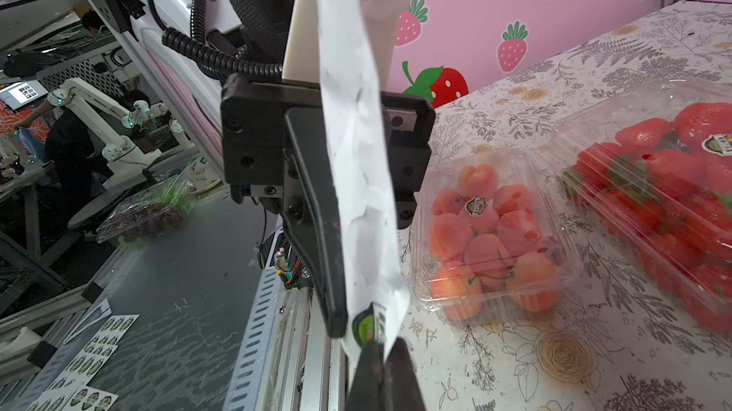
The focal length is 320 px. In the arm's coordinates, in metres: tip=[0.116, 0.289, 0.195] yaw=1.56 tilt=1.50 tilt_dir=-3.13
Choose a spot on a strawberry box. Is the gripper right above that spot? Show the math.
Strawberry box: pixel (706, 169)
Where the gripper would land: (384, 360)
Error right in the image ≈ 0.221 m
Error up in the image ≈ 0.157 m
Image right, in the arm's axes = (cos(yaw), sin(yaw)) = (cos(1.56), sin(1.56)) = (0.011, 1.000)
Image up, in the arm's axes = (-sin(yaw), cos(yaw)) = (-1.000, 0.011)
Move = error right · image right + error up · image up = 0.221 · (0.011, 1.000) + 0.157 · (-1.000, 0.011) = (-0.155, 0.223) m
New position = tip + move = (0.116, 0.289) + (-0.155, 0.223) = (-0.039, 0.512) m
Length of the move = √((-0.155)² + 0.223²) = 0.272 m
Lined up (within 0.02 m)? 0.272 ≥ 0.02, so no
